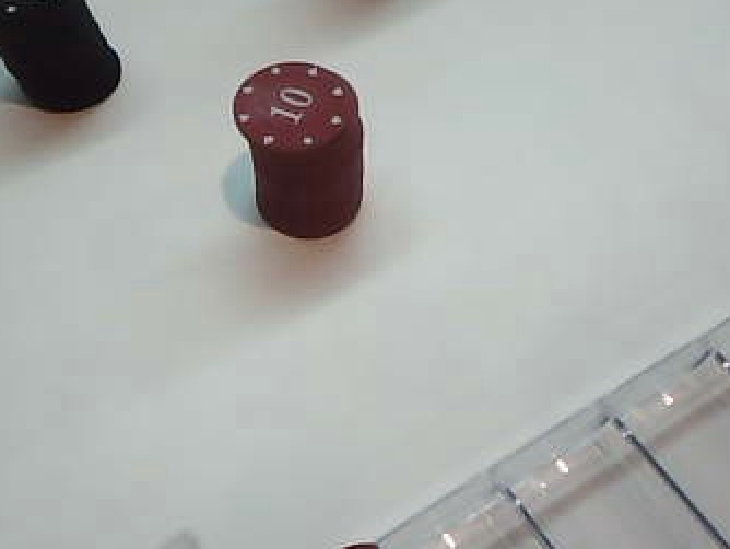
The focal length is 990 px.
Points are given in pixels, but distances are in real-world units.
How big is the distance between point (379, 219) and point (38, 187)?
0.128 m

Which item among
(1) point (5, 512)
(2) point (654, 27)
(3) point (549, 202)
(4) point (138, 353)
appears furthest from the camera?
(2) point (654, 27)

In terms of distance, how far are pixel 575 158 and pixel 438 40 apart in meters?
0.079

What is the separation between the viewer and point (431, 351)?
0.327m

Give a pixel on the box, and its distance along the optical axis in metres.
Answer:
[707,488], 0.305 metres

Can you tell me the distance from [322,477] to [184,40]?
7.82 inches

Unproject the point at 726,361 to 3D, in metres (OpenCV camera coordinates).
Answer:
(0.114, 0.027, 0.328)

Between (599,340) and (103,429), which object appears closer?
(103,429)

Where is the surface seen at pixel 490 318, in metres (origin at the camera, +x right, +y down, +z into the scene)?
(0.041, 0.014, 0.335)

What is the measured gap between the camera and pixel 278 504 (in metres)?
0.298

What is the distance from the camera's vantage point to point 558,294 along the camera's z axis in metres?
0.340

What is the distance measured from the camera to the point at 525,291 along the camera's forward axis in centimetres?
34.0

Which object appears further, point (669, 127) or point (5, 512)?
point (669, 127)

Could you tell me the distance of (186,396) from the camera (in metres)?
0.317

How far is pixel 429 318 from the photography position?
0.334 m

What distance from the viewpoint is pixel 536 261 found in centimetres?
34.7

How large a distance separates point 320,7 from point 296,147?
133mm

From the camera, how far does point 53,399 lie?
31.5cm
